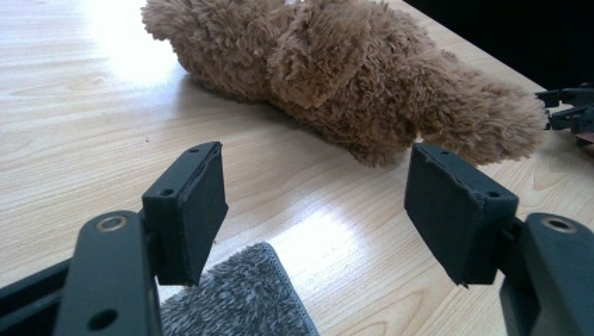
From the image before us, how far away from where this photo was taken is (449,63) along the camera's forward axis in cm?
22.9

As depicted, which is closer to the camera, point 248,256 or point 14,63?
point 248,256

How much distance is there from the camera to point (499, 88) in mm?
213

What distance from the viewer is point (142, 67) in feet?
1.01

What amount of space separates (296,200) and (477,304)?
151 mm

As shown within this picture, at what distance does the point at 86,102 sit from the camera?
26.1 centimetres

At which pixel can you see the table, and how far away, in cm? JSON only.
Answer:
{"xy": [105, 42], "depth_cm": 32.5}

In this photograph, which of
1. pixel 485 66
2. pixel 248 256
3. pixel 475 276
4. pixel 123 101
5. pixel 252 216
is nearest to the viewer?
pixel 475 276

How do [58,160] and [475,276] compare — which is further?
[58,160]

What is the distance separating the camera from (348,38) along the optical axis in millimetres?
214

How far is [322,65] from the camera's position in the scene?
228mm

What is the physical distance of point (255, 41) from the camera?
24.7cm

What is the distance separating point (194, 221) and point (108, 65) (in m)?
0.30

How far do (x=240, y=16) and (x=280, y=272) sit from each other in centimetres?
19.8

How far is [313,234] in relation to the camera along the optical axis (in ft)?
0.74

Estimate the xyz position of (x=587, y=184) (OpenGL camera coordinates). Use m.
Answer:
(0.336, -0.018, -0.349)

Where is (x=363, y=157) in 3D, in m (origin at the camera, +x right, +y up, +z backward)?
(0.063, 0.010, -0.292)
